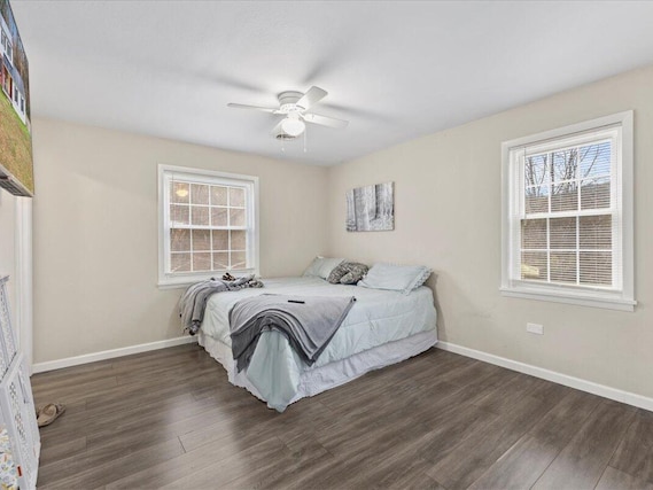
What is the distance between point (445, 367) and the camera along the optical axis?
121 inches

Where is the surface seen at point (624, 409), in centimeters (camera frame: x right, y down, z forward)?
(218, 120, 223)

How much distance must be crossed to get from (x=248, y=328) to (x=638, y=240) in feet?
9.90

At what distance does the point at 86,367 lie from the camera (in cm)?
330

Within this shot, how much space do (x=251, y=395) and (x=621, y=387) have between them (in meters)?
2.87

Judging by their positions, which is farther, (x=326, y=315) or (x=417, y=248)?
(x=417, y=248)

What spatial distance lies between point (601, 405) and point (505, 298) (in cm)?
106

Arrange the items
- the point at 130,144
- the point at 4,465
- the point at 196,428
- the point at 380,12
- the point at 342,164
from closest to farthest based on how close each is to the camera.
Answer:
the point at 4,465, the point at 380,12, the point at 196,428, the point at 130,144, the point at 342,164

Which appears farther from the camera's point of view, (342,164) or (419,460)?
(342,164)

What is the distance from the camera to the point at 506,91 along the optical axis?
263 centimetres

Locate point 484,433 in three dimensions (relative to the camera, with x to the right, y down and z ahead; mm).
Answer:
(1023, 1212, 2015)

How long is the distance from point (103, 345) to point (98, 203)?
152cm

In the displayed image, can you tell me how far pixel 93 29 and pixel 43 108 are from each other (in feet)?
5.31

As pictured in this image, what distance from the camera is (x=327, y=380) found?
106 inches

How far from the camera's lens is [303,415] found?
227 centimetres

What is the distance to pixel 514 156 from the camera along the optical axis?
9.92ft

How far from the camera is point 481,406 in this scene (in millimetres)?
2341

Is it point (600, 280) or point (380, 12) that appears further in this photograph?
point (600, 280)

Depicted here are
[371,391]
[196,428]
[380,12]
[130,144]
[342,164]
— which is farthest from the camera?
[342,164]

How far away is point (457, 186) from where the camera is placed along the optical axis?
346 cm

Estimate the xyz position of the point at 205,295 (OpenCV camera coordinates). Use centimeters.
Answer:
(-130, 55, 355)

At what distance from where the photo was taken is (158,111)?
3.13 meters

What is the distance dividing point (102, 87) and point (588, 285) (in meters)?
4.30
